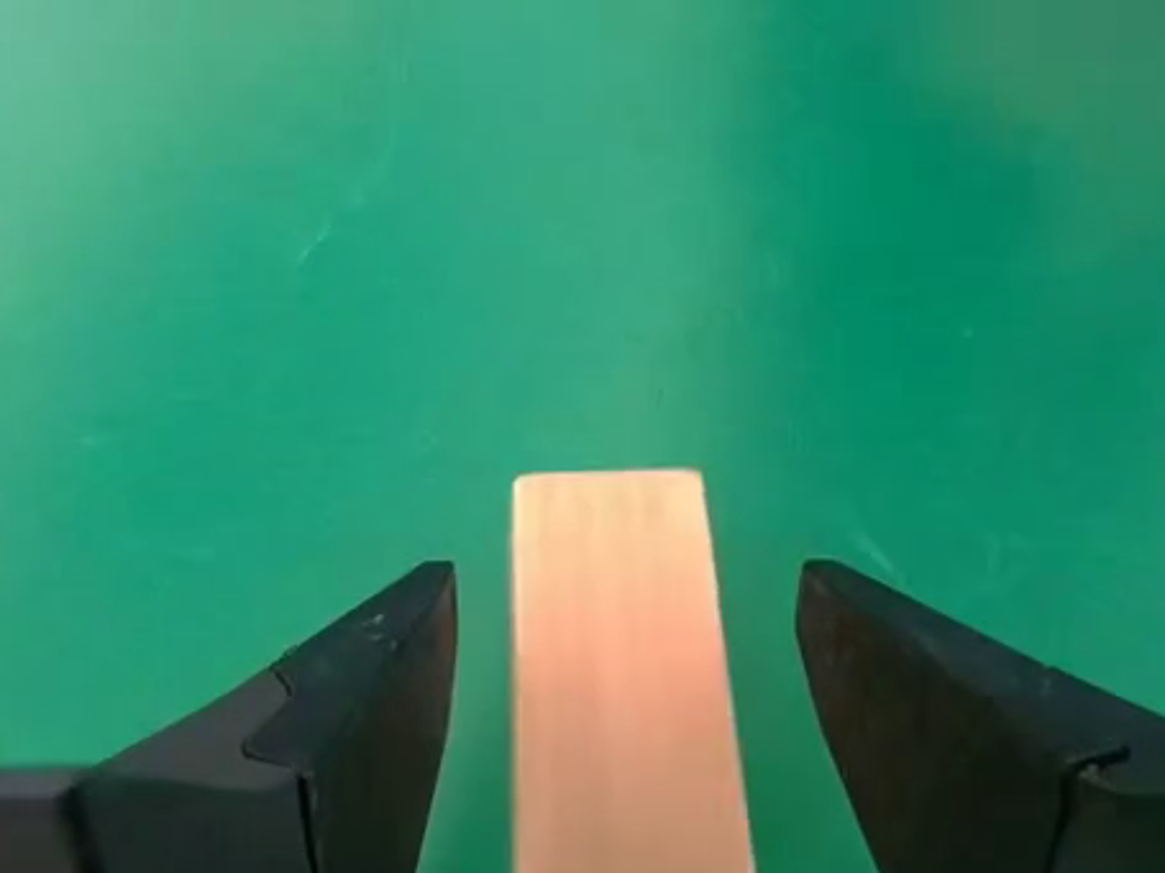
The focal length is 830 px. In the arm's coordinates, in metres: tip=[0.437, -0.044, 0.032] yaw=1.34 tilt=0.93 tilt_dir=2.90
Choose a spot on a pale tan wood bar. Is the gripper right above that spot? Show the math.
Pale tan wood bar: at (615, 689)
Spot straight below the gripper: (626, 613)
Error right in the image ≈ -0.002 m
Error up in the image ≈ -0.013 m
Image right, in the arm's axes = (cos(yaw), sin(yaw)) = (cos(1.34), sin(1.34)) = (0.229, 0.973)
Image up, in the arm's axes = (-sin(yaw), cos(yaw)) = (-0.973, 0.229)
Move = error right * image right + error up * image up = -0.002 * (0.229, 0.973) + (-0.013) * (-0.973, 0.229) = (0.012, -0.005) m
New position = tip + move = (0.437, -0.044) + (0.012, -0.005) = (0.449, -0.049) m
Distance to move = sqrt(0.012^2 + (-0.005)^2) = 0.013 m
Lined up (within 0.02 m)? 0.013 < 0.02, so yes
